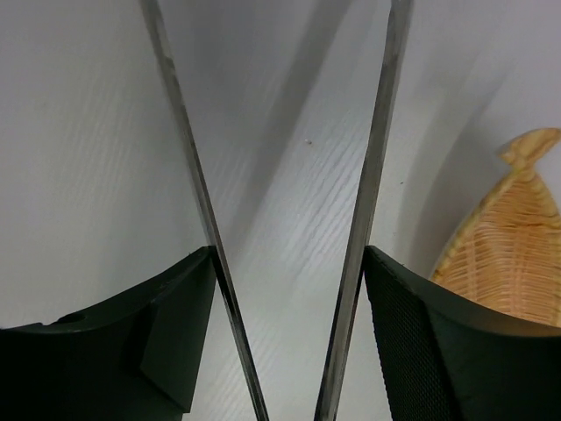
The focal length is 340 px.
### if the hand moves 0.1 metres straight ahead, does it still fall short of the woven dish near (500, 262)
(yes/no)
No.

### Camera view: the woven dish left or right of the gripper?
right

